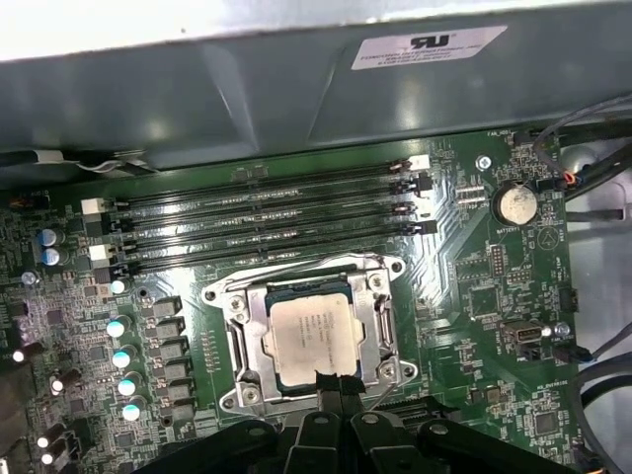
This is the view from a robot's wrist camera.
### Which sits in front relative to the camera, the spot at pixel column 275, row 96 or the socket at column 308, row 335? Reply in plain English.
That would be the spot at pixel column 275, row 96.

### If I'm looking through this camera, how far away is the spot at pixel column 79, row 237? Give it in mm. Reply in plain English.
188 mm from the camera.

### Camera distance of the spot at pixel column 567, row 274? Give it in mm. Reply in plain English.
It's roughly 213 mm from the lens.

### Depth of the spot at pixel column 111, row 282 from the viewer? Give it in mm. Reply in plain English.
184 mm or so.

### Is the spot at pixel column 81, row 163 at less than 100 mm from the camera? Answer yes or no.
No.

